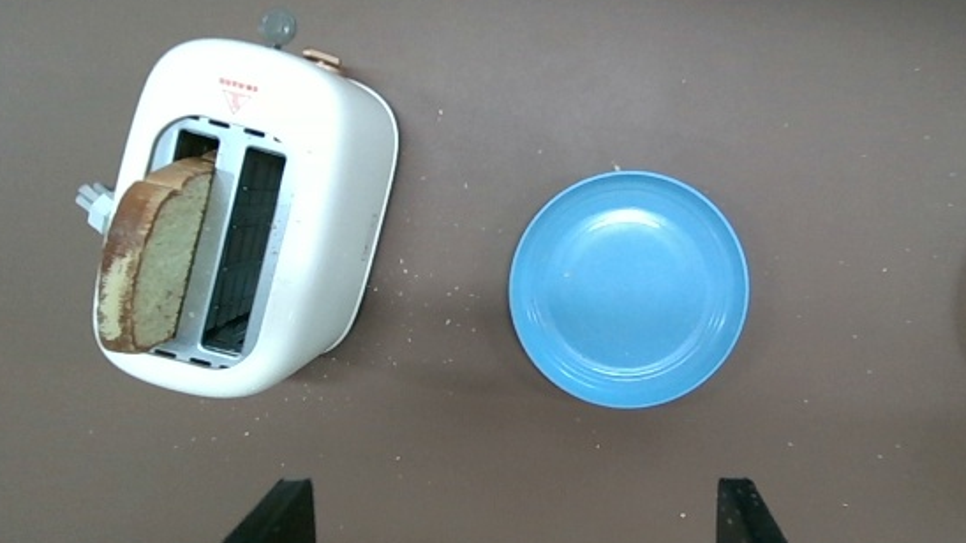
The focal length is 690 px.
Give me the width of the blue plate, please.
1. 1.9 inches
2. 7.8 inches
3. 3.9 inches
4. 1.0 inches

2

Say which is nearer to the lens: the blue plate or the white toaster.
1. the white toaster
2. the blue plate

1

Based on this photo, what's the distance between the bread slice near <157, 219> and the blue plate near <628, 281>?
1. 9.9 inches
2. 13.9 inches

2

